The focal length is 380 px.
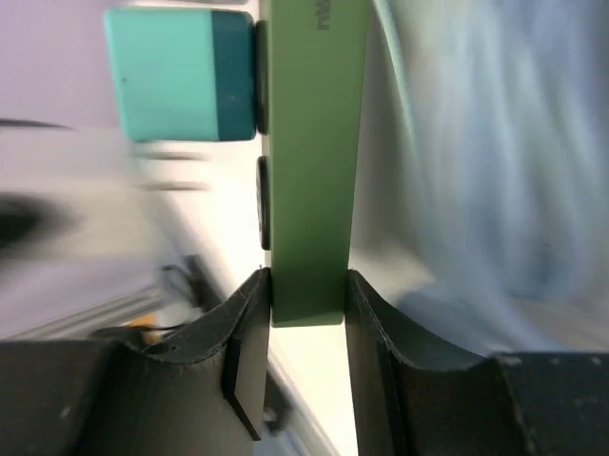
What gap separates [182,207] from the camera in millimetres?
403

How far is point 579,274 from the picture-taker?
0.345ft

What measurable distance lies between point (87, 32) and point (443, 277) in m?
0.443

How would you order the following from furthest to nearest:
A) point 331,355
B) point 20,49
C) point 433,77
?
point 20,49, point 331,355, point 433,77

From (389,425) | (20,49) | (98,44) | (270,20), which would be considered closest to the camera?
(389,425)

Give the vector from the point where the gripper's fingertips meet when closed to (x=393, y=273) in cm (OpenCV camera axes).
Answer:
(3.8, 0.0, 1.9)

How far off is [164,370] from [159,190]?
17.99 inches

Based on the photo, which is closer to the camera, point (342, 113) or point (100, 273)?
point (342, 113)

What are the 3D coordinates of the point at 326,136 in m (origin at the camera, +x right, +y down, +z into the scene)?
(0.004, -0.029, 0.110)

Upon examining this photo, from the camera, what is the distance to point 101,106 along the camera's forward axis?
1.461 feet

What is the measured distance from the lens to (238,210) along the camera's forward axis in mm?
285

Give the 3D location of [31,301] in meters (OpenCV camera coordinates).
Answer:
(-0.424, 0.103, 0.560)

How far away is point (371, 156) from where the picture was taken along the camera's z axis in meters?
0.157

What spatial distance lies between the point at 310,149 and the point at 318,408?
9.07 inches

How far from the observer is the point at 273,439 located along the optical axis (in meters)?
0.394

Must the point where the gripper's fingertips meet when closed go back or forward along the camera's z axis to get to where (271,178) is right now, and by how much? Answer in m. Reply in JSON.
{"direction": "back", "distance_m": 0.036}

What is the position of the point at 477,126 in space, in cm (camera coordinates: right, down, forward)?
(5.2, -3.4, 11.7)

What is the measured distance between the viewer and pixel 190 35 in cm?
10.5

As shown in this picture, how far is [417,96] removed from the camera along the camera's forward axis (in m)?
0.130

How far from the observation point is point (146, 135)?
0.116 metres

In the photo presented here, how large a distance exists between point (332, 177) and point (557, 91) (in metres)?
0.064

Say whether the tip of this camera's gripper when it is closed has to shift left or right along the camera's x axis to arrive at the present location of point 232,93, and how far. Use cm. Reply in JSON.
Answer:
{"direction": "left", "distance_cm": 2.3}

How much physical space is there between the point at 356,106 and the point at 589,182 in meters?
0.065

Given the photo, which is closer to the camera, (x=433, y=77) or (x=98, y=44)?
(x=433, y=77)

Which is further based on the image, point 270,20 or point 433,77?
point 433,77

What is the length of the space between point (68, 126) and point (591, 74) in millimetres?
507

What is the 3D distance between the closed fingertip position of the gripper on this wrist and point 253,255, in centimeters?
14.4
